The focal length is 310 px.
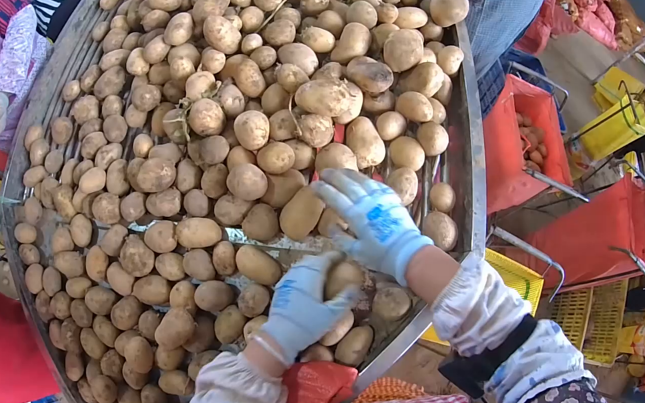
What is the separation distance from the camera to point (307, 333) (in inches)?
12.93

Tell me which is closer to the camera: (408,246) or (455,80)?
(408,246)

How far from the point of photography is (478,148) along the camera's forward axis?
45.5cm

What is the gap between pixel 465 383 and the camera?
0.295m

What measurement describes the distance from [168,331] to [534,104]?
1.099 m

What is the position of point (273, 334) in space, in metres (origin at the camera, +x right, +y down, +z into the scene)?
(-0.057, 0.151, 0.330)

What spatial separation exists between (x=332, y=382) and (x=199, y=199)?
12.72 inches

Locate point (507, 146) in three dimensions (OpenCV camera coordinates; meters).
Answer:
(0.462, -0.148, 0.671)

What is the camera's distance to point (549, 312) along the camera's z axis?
1076mm

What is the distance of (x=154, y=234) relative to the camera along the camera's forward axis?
1.368ft

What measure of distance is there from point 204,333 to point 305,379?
6.72 inches

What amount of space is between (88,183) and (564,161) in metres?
1.067

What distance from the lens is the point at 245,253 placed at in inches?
16.92

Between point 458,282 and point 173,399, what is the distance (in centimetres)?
47.3

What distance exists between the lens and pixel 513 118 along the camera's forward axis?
65.9cm

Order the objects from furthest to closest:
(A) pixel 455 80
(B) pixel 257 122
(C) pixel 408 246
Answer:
(A) pixel 455 80, (B) pixel 257 122, (C) pixel 408 246

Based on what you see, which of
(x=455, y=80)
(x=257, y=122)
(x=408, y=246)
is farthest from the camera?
(x=455, y=80)

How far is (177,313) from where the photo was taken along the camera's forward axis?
0.375 m

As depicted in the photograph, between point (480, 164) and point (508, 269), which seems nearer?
point (480, 164)

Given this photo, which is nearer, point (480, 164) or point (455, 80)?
point (480, 164)

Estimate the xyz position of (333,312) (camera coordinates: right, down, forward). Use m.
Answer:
(0.013, 0.128, 0.344)

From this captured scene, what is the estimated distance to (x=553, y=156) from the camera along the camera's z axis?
719 millimetres

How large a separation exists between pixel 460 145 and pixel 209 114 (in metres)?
0.417
